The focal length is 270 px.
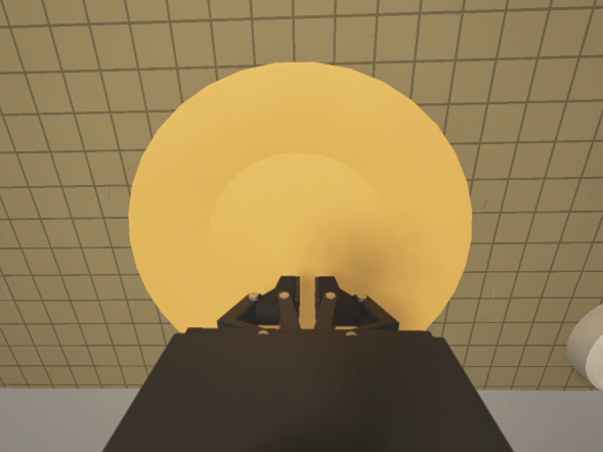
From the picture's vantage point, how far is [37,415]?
1417mm

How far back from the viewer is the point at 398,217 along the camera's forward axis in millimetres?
188

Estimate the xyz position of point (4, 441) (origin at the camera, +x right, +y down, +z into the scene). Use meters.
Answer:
(-1.620, 1.177, 1.494)

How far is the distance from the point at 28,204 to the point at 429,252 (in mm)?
291

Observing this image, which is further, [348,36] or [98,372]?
[98,372]

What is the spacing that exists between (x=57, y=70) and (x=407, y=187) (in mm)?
231

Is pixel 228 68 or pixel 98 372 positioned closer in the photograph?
pixel 228 68

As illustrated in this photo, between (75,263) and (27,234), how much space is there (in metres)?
0.039

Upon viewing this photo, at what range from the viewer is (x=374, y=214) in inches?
7.49

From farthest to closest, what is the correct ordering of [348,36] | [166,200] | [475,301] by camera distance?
[475,301] → [166,200] → [348,36]

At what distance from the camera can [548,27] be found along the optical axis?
153 mm

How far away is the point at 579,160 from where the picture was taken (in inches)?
7.04

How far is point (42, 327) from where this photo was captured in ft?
0.776

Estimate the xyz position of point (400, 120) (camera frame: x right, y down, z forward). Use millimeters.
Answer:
(59, -62, 158)

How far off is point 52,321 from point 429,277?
312mm

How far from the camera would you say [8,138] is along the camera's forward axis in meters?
0.181

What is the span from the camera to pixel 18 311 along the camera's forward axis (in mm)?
231
